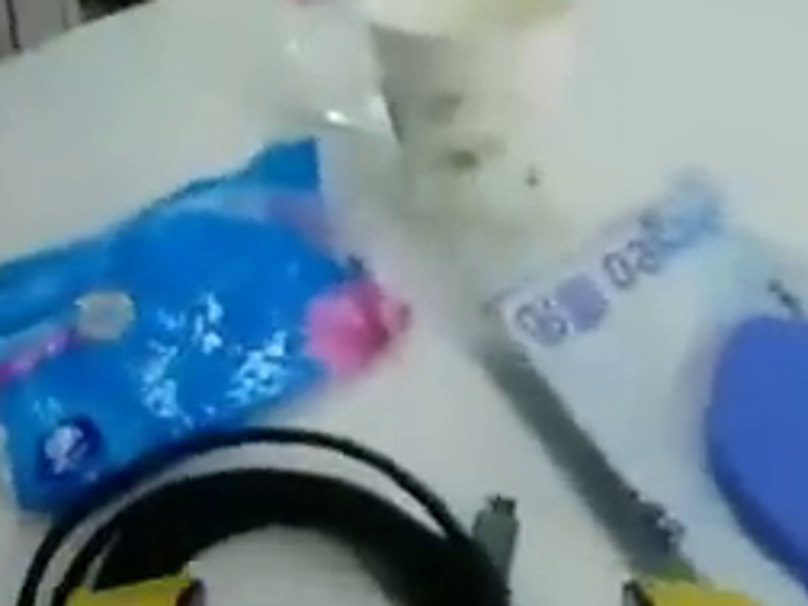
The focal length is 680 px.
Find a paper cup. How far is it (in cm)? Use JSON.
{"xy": [469, 46], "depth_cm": 18.4}
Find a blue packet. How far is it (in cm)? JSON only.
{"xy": [161, 328], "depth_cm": 18.7}
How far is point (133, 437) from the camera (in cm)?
17.1
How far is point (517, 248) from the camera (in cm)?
23.2
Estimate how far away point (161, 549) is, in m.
0.153
